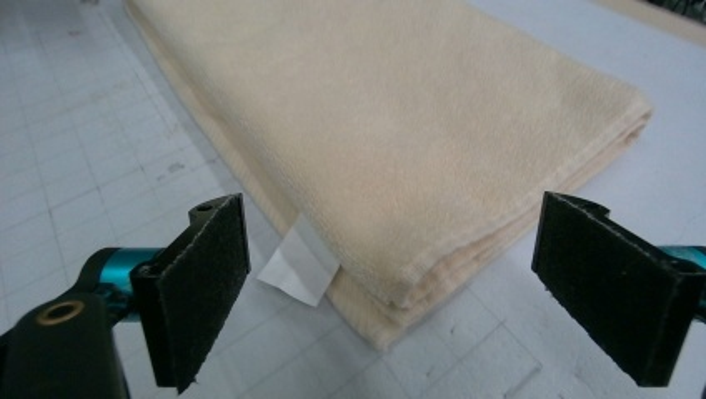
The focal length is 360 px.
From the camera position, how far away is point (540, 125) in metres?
0.177

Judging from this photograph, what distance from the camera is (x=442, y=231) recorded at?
5.47 inches

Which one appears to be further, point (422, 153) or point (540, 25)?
point (540, 25)

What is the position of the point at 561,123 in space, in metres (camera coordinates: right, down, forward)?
(0.103, -0.038, 0.177)

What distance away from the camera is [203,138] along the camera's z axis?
0.209m

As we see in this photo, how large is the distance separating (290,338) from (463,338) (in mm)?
69

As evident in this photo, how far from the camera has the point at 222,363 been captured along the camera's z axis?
139mm

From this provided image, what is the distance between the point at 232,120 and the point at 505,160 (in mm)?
139

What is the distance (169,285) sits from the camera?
0.065m

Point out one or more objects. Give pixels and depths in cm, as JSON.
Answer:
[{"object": "small white label", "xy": [298, 268], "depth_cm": 15.2}]

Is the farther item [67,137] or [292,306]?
[67,137]

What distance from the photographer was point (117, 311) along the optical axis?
64 mm

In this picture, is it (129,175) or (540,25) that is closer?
(129,175)

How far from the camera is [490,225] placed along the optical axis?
0.145 meters

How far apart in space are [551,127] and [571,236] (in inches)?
4.30

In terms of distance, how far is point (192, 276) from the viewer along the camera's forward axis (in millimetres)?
74

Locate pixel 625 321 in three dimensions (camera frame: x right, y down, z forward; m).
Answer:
(0.055, 0.024, 0.072)

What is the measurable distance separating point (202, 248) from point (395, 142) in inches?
4.49
